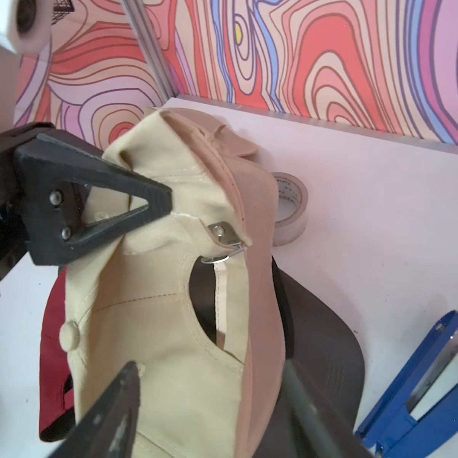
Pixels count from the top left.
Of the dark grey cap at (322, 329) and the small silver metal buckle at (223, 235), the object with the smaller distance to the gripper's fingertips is the small silver metal buckle.
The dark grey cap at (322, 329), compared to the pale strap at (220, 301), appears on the right side in the image.
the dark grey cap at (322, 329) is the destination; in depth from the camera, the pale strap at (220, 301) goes farther
